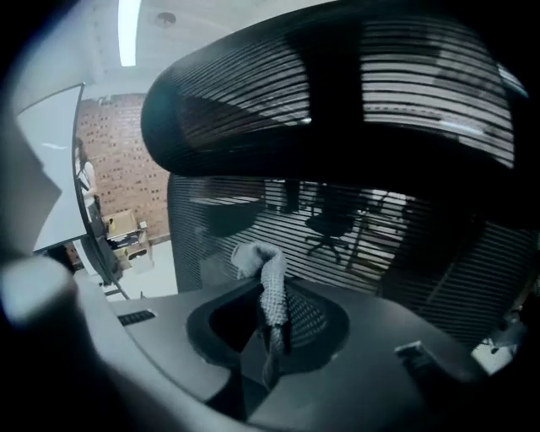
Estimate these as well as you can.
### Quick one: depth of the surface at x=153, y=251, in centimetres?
Around 145.6 centimetres.

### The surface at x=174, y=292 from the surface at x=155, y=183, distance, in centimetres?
My estimate is 159.5 centimetres.

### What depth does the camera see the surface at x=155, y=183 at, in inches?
It's about 60.8 inches away.

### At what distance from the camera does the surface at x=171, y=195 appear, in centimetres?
18.6 centimetres.

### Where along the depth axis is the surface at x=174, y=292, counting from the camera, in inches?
38.8 inches from the camera.

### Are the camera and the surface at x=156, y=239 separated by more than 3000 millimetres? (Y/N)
N.

